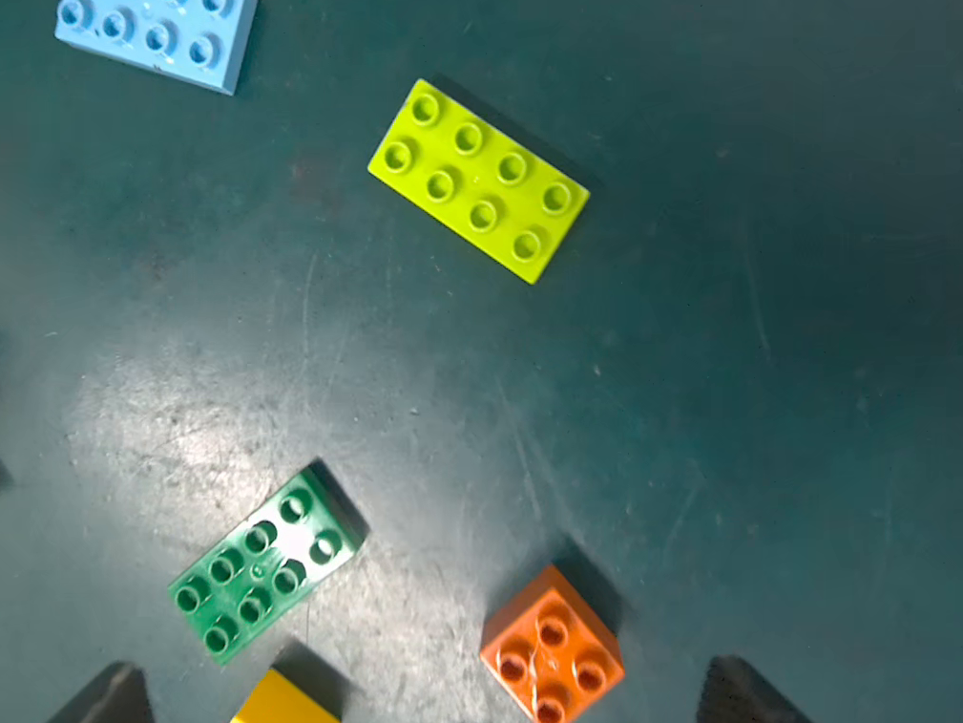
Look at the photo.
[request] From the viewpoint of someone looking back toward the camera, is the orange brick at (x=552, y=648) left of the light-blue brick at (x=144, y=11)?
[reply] yes
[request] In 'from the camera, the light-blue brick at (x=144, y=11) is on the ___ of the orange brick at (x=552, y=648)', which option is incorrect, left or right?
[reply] right
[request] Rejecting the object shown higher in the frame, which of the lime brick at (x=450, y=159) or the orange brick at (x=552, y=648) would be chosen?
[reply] the orange brick
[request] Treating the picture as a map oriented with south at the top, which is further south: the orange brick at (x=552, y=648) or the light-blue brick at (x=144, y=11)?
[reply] the light-blue brick
